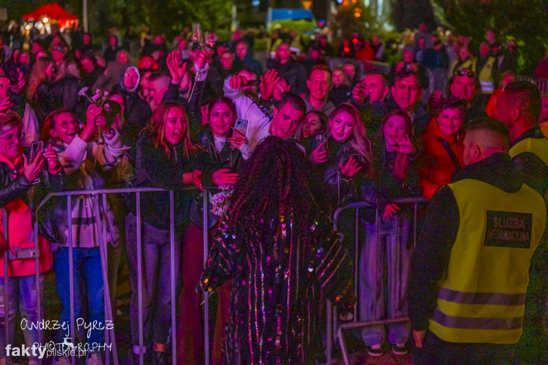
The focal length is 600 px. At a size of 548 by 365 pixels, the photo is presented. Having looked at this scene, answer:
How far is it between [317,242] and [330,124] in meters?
1.83

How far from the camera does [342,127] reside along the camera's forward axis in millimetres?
5234

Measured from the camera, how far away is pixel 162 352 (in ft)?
16.1

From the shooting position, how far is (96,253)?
4.92 meters

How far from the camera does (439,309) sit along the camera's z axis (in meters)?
3.50

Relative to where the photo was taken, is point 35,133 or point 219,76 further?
point 219,76

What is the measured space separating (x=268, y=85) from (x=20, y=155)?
2494 millimetres

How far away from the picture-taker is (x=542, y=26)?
21250mm

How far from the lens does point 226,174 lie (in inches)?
178

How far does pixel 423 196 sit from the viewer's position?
5109mm

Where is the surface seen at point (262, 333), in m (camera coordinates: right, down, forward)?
(-0.07, 0.93, 3.71)

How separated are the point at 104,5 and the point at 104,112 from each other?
33792 millimetres

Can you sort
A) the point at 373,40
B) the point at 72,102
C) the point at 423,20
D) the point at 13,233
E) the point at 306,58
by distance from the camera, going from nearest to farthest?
the point at 13,233 < the point at 72,102 < the point at 306,58 < the point at 373,40 < the point at 423,20

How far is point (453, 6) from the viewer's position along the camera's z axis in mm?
27359

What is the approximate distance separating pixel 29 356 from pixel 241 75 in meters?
3.72

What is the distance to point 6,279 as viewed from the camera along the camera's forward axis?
14.1ft

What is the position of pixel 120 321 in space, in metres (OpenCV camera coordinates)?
(-1.46, 1.32, 5.73)

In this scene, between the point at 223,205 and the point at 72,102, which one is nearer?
the point at 223,205

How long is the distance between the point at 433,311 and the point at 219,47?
1188 centimetres

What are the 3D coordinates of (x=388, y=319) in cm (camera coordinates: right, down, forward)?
(95, 114, 502)

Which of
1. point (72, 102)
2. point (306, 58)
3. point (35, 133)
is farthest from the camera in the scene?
point (306, 58)

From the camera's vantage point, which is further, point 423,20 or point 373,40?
point 423,20

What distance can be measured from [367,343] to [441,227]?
83.4 inches
